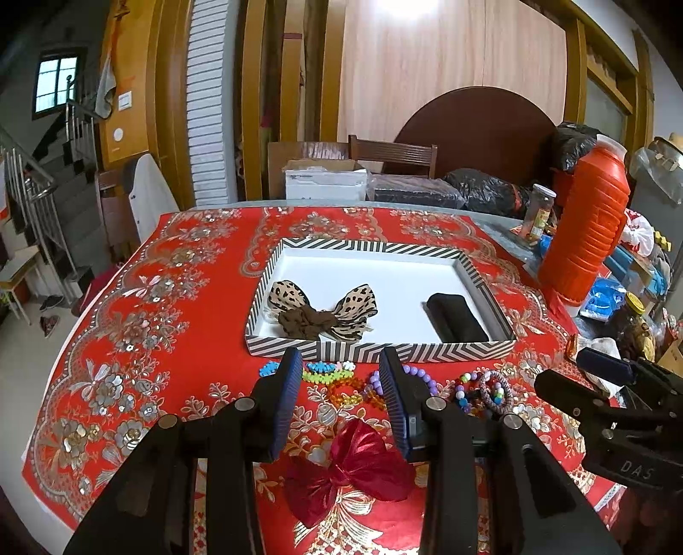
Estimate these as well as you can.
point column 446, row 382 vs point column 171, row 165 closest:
point column 446, row 382
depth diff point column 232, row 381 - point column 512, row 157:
-83.3cm
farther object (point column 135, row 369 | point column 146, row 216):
point column 146, row 216
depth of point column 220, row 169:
105.4cm
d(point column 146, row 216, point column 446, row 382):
125.9cm
